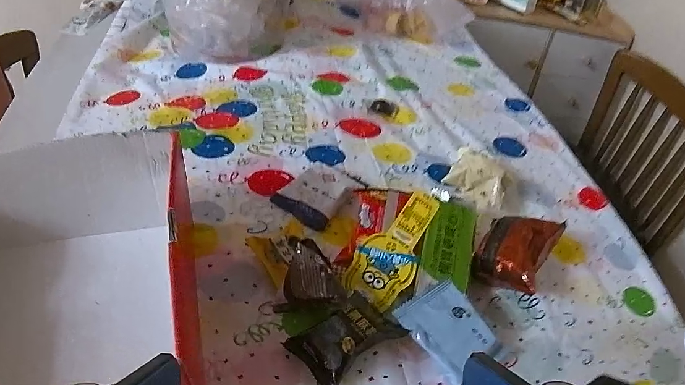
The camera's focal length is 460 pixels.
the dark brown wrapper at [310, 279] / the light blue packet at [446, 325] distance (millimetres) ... 104
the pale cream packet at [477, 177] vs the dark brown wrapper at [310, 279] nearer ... dark brown wrapper
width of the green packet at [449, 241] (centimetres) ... 4
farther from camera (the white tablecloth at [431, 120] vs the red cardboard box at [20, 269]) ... white tablecloth
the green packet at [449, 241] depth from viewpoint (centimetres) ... 36
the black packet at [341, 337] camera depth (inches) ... 12
